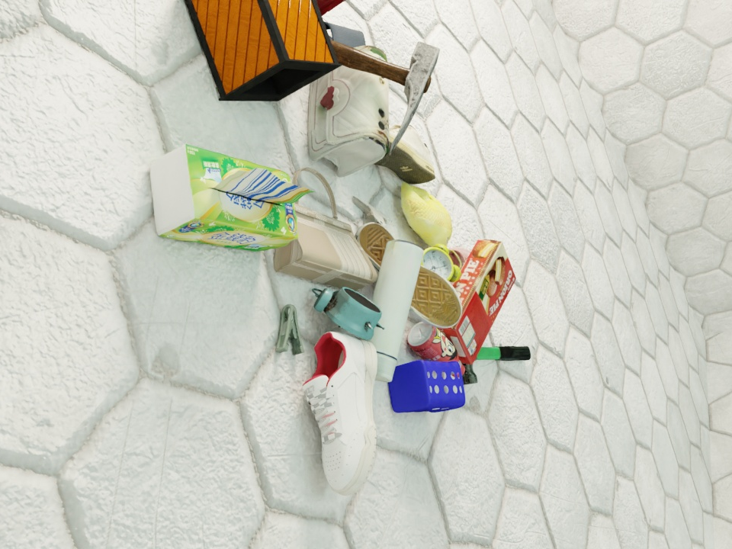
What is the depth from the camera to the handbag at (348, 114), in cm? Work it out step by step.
Edges: (345, 66), (345, 175)
True span across the view ~ 19.0 cm
Apparent span = 175 - 66 = 109 px
Focal length ~ 700 px
Distance = focal length * true span / apparent span = 700 * 19.0 / 109 = 122.0 cm
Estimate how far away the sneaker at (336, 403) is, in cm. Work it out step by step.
Edges: (341, 333), (338, 493)
True span across the view ~ 23.0 cm
Apparent span = sqrt((341 - 338)**2 + (493 - 333)**2) = 160 px
Distance = focal length * true span / apparent span = 700 * 23.0 / 160 = 100.6 cm
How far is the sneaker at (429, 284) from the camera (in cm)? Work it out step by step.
Edges: (366, 222), (456, 321)
True span across the view ~ 23.9 cm
Apparent span = sqrt((456 - 366)**2 + (321 - 222)**2) = 134 px
Distance = focal length * true span / apparent span = 700 * 23.9 / 134 = 124.9 cm
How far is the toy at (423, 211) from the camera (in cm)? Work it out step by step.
Edges: (400, 188), (449, 239)
True span across the view ~ 14.5 cm
Apparent span = sqrt((449 - 400)**2 + (239 - 188)**2) = 71 px
Distance = focal length * true span / apparent span = 700 * 14.5 / 71 = 143.0 cm
